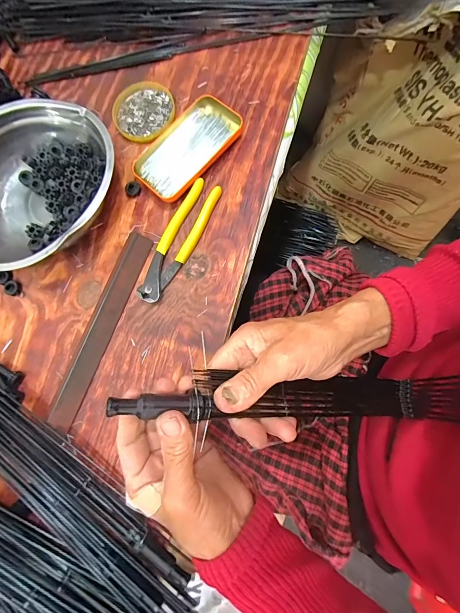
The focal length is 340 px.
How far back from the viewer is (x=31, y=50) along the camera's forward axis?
514 millimetres

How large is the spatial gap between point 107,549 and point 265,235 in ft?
2.856

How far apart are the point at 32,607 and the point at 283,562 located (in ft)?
0.864

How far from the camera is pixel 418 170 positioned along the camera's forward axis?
0.847 m

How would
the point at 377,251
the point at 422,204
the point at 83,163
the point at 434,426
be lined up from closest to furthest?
the point at 434,426 → the point at 83,163 → the point at 422,204 → the point at 377,251

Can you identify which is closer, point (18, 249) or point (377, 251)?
point (18, 249)

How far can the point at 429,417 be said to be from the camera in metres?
0.309

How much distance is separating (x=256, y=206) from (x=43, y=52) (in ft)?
1.361

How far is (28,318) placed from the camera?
1.409ft

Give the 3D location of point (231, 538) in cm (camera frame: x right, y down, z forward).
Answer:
(0.1, 16.2, 23.7)

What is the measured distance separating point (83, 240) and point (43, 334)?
0.426ft

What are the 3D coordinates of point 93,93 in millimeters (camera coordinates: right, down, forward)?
(-198, -309, 492)

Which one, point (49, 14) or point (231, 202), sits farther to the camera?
point (49, 14)

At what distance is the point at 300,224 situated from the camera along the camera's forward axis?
106.7 cm

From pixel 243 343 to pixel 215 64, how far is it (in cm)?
41.7

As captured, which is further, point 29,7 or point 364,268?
point 364,268

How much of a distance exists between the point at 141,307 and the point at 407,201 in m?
0.858

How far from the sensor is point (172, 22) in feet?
1.596

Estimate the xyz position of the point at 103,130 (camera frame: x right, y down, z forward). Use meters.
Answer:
(-0.152, -0.212, 0.408)

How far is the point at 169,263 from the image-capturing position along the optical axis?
41.5 centimetres

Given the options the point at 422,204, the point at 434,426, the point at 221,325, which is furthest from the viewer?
the point at 422,204

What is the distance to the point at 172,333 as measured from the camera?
1.317ft

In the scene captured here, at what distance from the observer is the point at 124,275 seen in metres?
0.413
